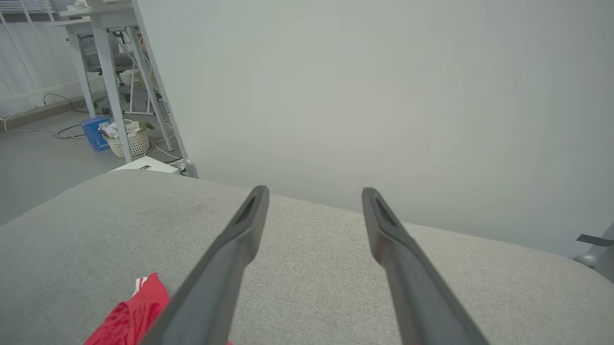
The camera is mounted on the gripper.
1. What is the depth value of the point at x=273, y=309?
It's about 28.3 cm away.
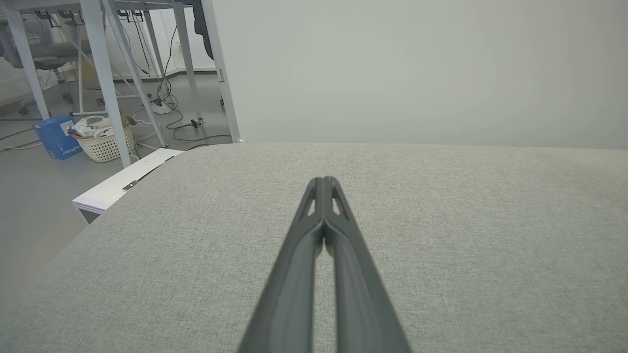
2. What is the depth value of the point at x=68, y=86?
It's about 202.0 cm away.
